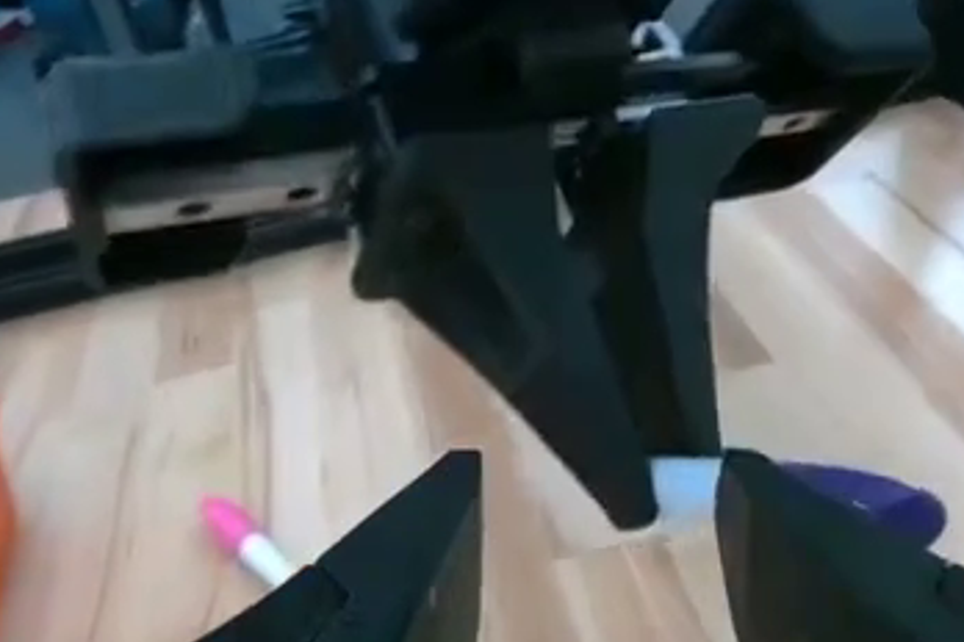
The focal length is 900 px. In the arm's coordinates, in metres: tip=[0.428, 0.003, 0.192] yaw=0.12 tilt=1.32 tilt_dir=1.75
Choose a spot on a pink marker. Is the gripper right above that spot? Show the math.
Pink marker: pixel (245, 540)
Where the gripper would land: below the picture
Error right in the picture ≈ -0.166 m
Error up in the picture ≈ 0.178 m
Picture right, in the arm's axes = (cos(yaw), sin(yaw)) = (cos(0.12), sin(0.12)) = (0.993, 0.120)
Picture up, in the arm's axes = (-sin(yaw), cos(yaw)) = (-0.120, 0.993)
Move = error right * picture right + error up * picture up = -0.166 * (0.993, 0.120) + 0.178 * (-0.120, 0.993) = (-0.186, 0.157) m
New position = tip + move = (0.428, 0.003) + (-0.186, 0.157) = (0.242, 0.160) m
Distance to move = sqrt((-0.186)^2 + 0.157^2) = 0.243 m
Lined up (within 0.02 m)? 0.243 >= 0.02, so no
